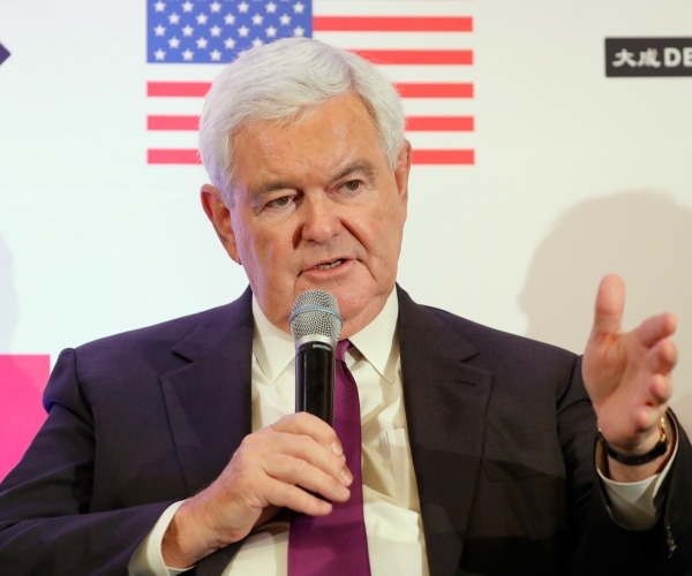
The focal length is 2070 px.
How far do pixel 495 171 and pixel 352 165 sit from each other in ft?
4.42

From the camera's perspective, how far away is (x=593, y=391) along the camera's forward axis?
3600 mm

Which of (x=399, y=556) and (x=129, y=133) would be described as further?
(x=129, y=133)

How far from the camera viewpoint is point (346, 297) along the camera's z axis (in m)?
4.74

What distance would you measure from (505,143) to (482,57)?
273mm

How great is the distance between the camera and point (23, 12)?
6.16 m

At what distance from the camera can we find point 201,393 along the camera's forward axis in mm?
4871

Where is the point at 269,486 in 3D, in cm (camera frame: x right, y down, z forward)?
(-14, 36, 376)

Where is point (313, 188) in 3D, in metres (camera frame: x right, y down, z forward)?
(-0.08, -0.23, 4.77)

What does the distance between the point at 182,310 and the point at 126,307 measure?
164 millimetres

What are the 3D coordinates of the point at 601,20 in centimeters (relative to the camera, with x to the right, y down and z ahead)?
(76, -80, 613)

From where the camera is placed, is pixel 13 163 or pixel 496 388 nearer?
pixel 496 388

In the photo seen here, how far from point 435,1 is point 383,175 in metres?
1.37

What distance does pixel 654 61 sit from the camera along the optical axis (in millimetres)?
6098

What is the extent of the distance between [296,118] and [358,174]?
194mm

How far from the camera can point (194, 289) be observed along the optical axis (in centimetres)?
604

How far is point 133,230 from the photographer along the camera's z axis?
602cm

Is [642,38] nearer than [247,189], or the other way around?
[247,189]

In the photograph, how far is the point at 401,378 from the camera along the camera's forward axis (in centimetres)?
495

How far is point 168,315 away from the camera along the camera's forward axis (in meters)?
6.02

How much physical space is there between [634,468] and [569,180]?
240 cm
